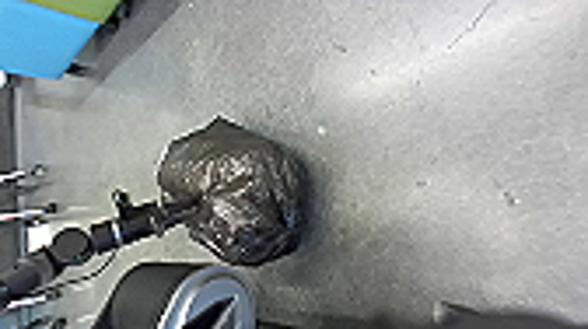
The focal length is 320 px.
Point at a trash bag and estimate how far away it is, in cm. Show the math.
Location: (229, 169)
Edges: (207, 247), (262, 138)
Apparent size = sqrt((262 - 207)**2 + (247 - 138)**2) = 122 px
True size ~ 23.3 cm
Distance = focal length * true size / apparent size = 320 * 23.3 / 122 = 61.1 cm
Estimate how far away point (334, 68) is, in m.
0.664
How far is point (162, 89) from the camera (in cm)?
111.9
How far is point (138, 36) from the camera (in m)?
1.248
